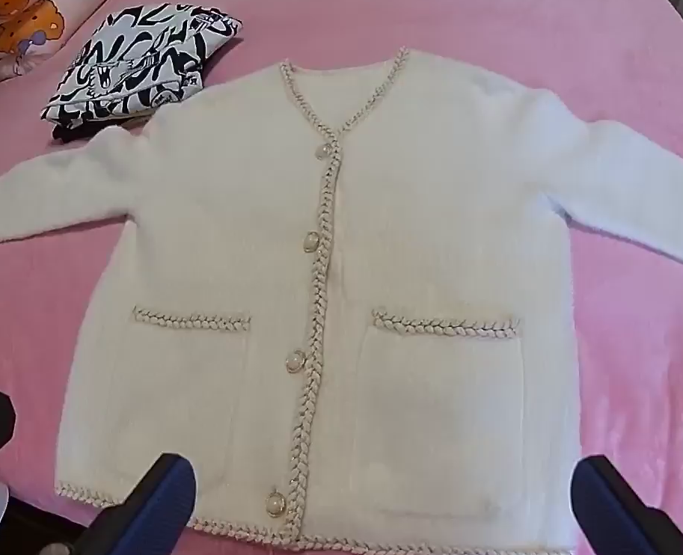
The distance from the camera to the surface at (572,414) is 0.365 meters.
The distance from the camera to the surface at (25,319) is 0.526 meters.
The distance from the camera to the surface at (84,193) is 0.615 meters.
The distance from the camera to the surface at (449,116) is 0.559 meters.
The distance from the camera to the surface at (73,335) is 0.498 meters.
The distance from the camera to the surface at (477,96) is 0.569 meters.
